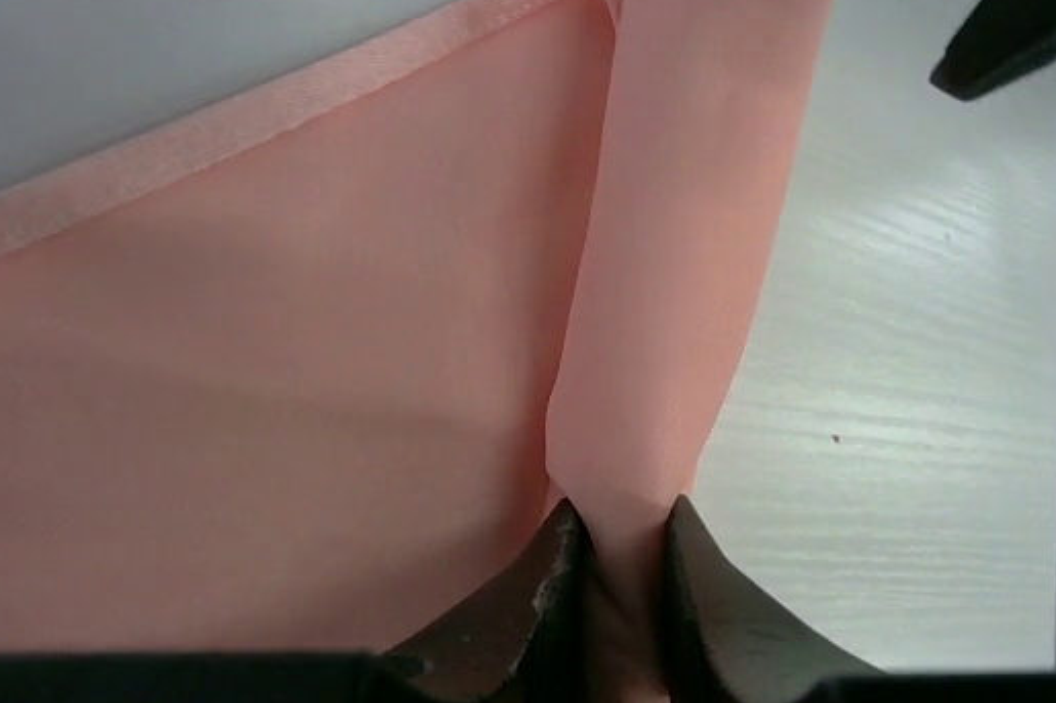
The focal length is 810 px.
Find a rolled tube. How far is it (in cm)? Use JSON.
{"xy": [702, 228], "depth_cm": 14.2}
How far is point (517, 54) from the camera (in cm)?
15.9
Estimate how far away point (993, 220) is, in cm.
23.2
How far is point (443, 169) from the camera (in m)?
0.151
